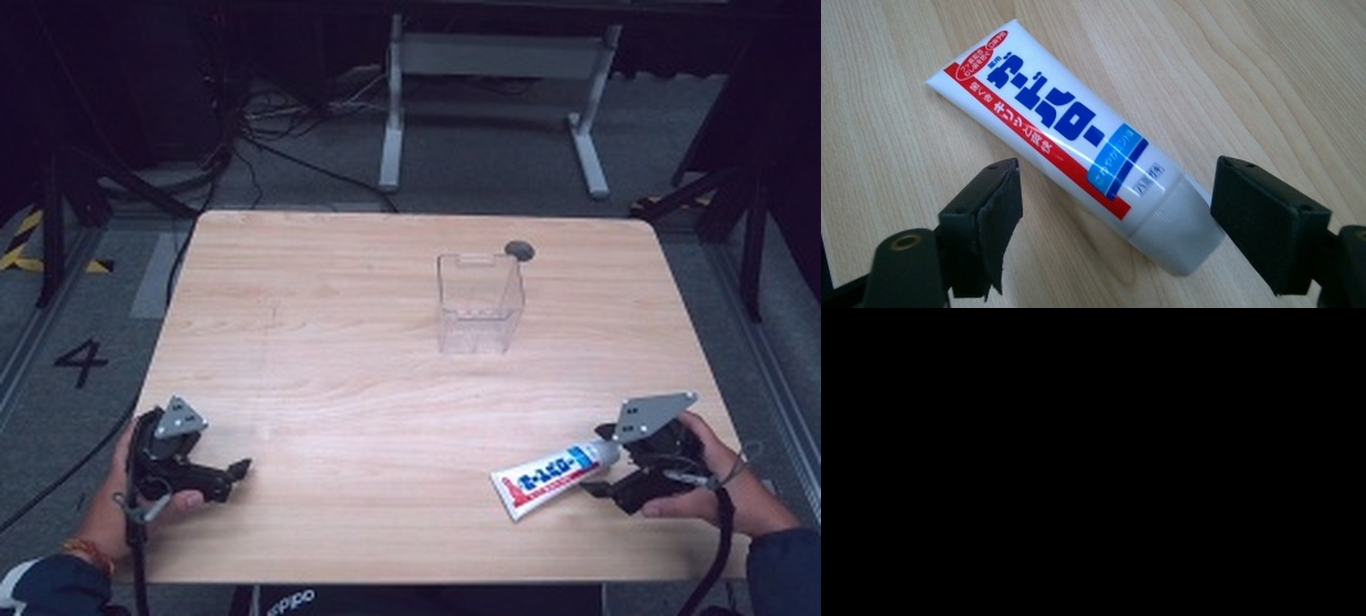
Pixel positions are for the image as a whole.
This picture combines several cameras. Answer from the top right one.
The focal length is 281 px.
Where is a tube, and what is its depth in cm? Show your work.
Position in the image: (1072, 135)
Edge pixels: (1056, 182), (1112, 111)
Size in pixels = √((1112 - 1056)² + (182 - 111)²) = 90 px
Real size ≈ 3.9 cm
Depth = focal length × real size / size in pixels = 281 × 3.9 / 90 = 12.2 cm
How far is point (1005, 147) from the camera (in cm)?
14.6
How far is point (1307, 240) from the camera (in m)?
0.063
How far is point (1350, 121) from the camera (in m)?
0.167
